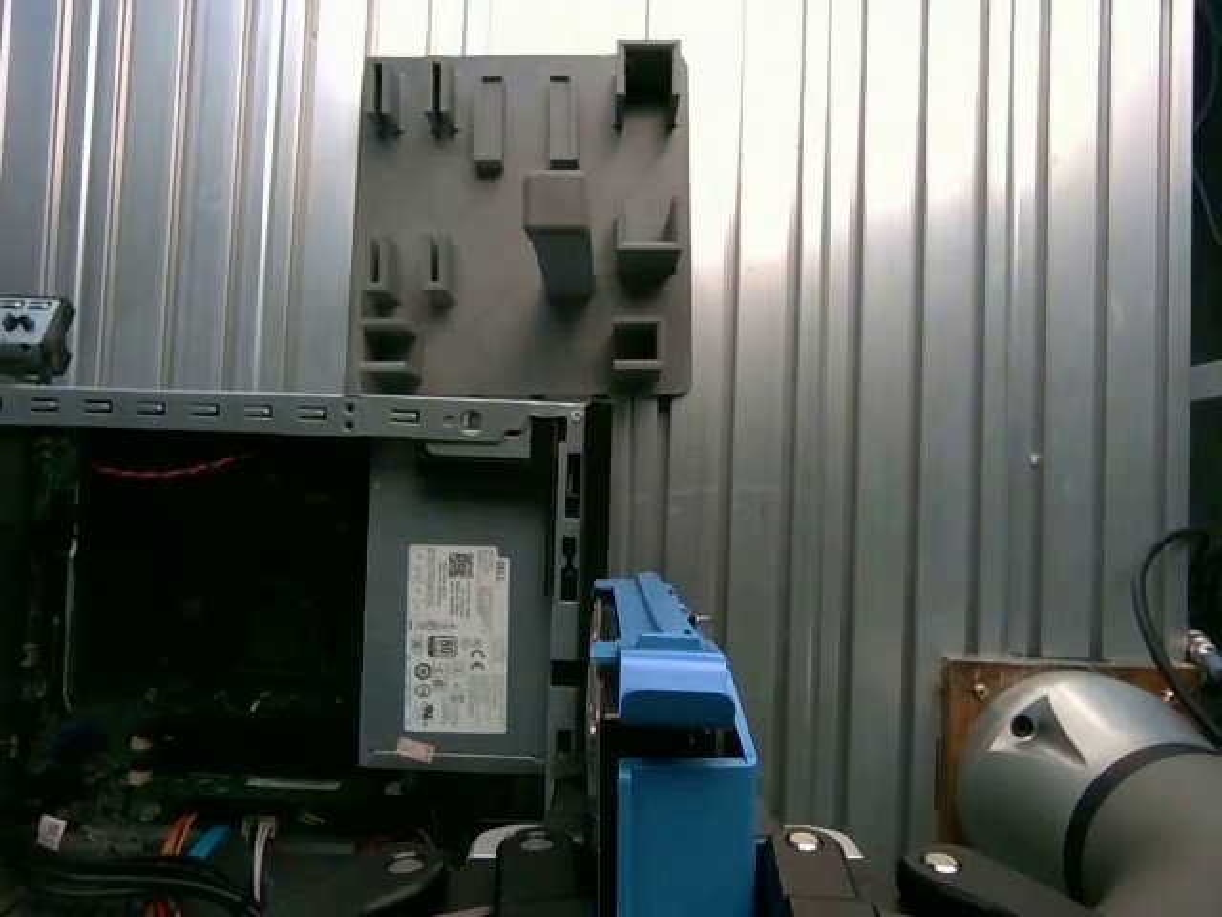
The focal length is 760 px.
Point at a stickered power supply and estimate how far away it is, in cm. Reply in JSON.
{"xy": [461, 633], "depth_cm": 31.5}
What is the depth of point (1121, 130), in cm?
48.7
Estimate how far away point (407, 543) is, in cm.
31.7
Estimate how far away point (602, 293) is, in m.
0.47
